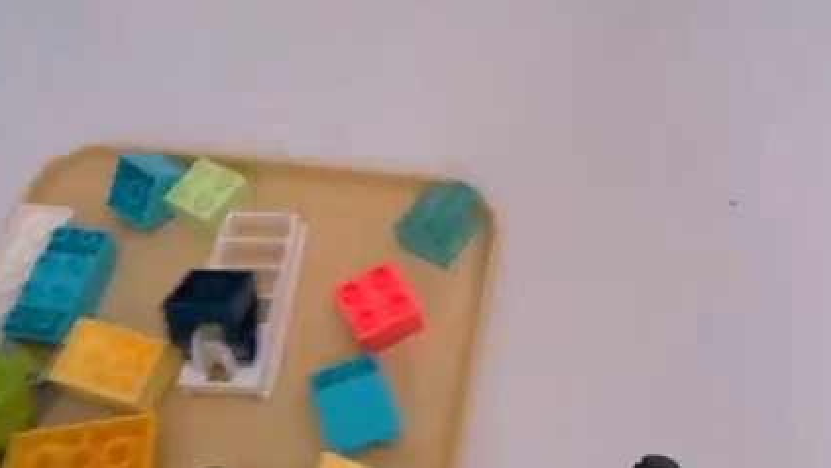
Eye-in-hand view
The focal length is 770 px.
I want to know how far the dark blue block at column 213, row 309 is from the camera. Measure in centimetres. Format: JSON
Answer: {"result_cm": 33.1}
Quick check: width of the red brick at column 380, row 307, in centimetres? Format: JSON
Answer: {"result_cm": 3.5}
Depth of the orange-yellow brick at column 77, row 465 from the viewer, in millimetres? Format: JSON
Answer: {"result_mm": 327}
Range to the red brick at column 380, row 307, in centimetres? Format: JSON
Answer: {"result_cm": 35.9}
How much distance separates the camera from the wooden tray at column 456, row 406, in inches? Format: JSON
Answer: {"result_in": 13.6}
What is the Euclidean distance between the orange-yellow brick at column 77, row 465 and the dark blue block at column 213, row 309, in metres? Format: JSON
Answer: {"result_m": 0.088}
